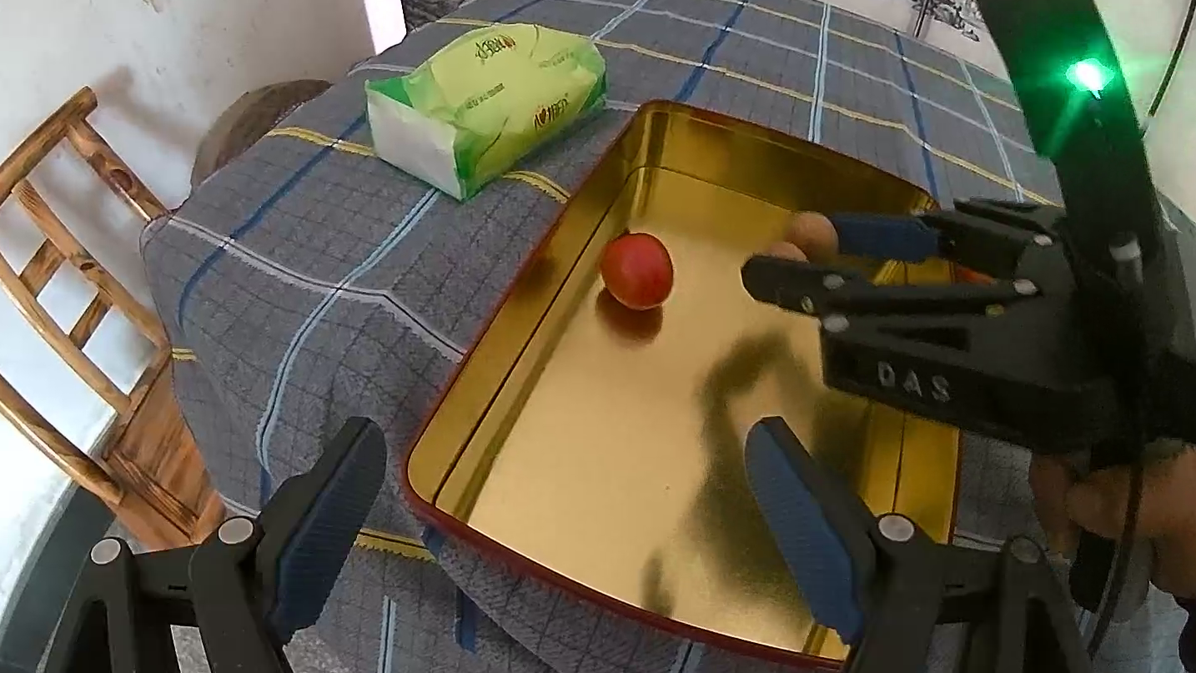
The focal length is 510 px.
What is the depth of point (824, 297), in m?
0.144
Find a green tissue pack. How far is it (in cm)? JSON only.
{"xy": [502, 87], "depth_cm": 27.4}
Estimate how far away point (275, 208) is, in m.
0.286
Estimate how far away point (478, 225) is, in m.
0.261
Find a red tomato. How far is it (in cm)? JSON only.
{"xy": [636, 264], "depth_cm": 21.7}
